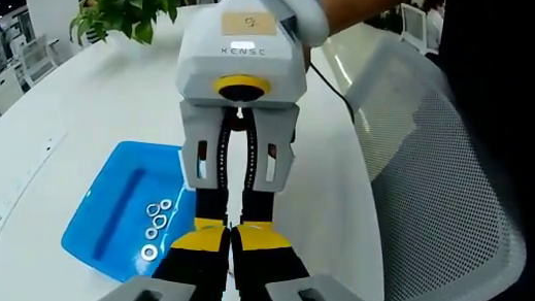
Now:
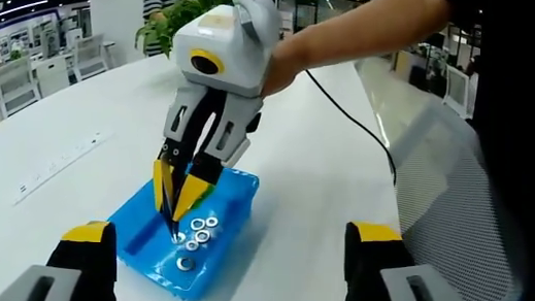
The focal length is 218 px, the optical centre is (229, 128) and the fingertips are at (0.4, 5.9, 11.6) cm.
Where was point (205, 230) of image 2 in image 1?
[161, 214]
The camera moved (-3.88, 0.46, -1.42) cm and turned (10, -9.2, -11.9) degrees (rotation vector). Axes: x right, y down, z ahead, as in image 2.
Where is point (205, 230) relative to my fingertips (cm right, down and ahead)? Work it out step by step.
Same point in image 1: (161, 214)
Lens distortion: too large to triangulate
Depth ~ 24.7 cm
Right of the camera ~ -3.0 cm
Down from the camera ~ 12.6 cm
From the fingertips = (right, down, depth) - fingertips = (-3.0, 12.6, 24.7) - (0.4, 5.9, 11.6) = (-3.4, 6.7, 13.1) cm
Is that point where the fingertips would close? no
